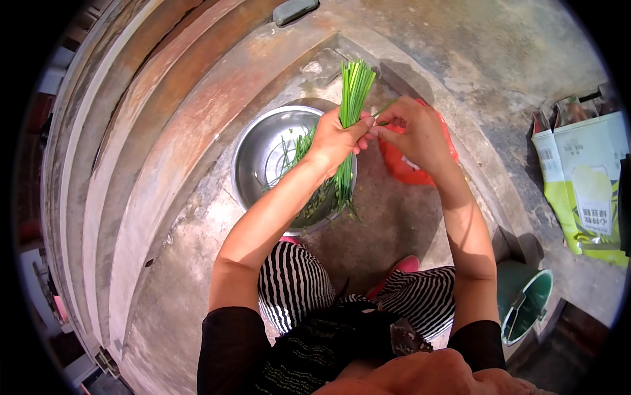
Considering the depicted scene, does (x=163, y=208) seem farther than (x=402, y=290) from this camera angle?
Yes

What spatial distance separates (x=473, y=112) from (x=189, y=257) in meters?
1.215

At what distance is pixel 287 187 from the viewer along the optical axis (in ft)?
0.868

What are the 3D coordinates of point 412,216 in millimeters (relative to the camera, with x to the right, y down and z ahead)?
(288, 36, 641)

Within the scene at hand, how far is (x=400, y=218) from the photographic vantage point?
64.6 cm

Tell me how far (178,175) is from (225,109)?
0.927 ft

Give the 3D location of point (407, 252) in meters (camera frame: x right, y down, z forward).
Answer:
(0.283, 0.163, 0.657)

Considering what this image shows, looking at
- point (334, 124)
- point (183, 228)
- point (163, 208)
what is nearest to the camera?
point (334, 124)

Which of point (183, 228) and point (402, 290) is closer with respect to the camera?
point (402, 290)

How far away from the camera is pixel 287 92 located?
2.060 feet

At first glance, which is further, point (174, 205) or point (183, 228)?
point (183, 228)

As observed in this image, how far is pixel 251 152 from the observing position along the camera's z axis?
580 mm

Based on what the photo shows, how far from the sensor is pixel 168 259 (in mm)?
727

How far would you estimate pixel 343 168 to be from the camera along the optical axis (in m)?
0.322

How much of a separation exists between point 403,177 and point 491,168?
0.346 meters

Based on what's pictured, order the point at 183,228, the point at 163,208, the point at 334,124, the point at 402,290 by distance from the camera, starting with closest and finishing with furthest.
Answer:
1. the point at 334,124
2. the point at 402,290
3. the point at 163,208
4. the point at 183,228

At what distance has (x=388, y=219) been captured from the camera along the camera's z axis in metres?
0.649

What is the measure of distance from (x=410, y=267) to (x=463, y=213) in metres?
0.459

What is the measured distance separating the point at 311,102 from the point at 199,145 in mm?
407

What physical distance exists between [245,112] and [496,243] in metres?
1.083

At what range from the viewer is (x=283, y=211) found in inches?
10.70

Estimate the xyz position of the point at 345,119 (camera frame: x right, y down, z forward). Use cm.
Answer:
(2.6, -12.0, 26.3)

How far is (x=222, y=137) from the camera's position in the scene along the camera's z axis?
0.580m
